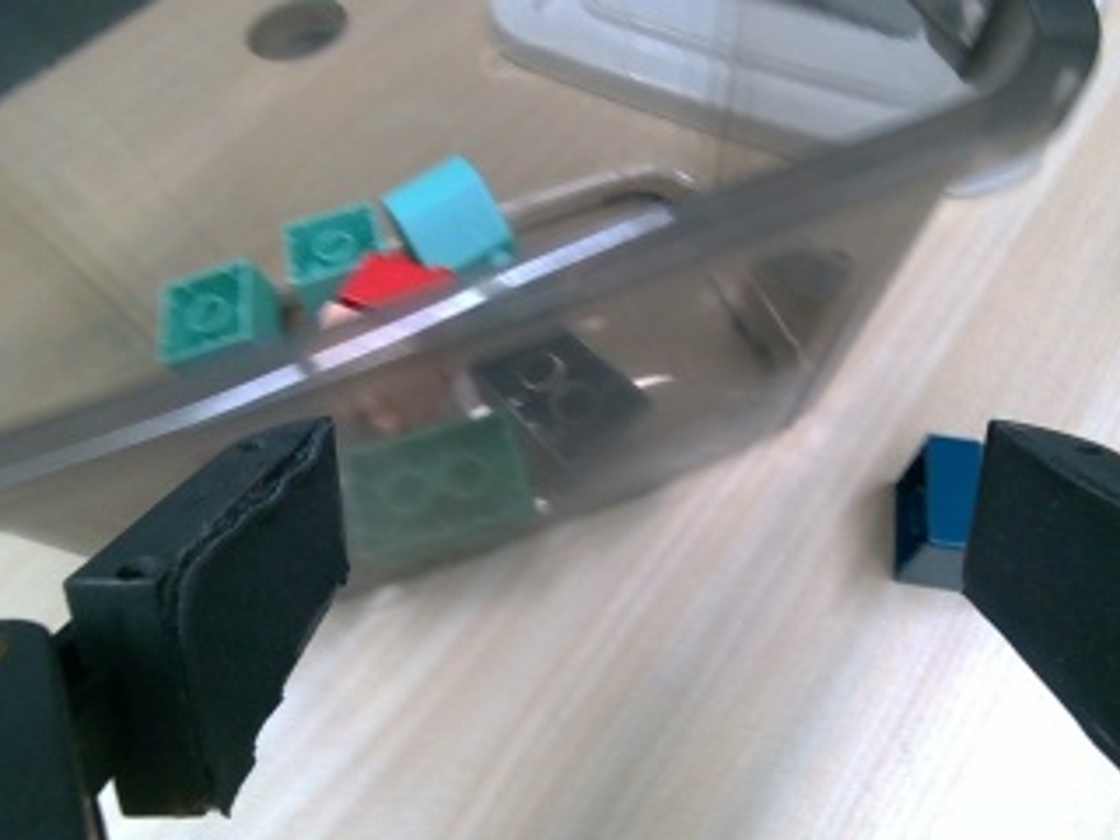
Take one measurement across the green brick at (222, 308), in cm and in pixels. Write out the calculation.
Real size ≈ 3.6 cm
Opposite edges: (164, 326), (275, 293)
Apparent size = √((275 − 164)² + (326 − 293)²) = 116 px
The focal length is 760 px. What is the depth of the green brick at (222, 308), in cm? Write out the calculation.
Depth = focal length × real size ÷ apparent size = 760 × 3.6 ÷ 116 = 23.6 cm
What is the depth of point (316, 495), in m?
0.087
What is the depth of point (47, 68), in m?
0.200
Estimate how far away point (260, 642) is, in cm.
7.4
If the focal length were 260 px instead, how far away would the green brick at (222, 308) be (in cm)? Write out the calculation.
Depth = focal length × real size ÷ apparent size = 260 × 3.6 ÷ 116 = 8.1 cm
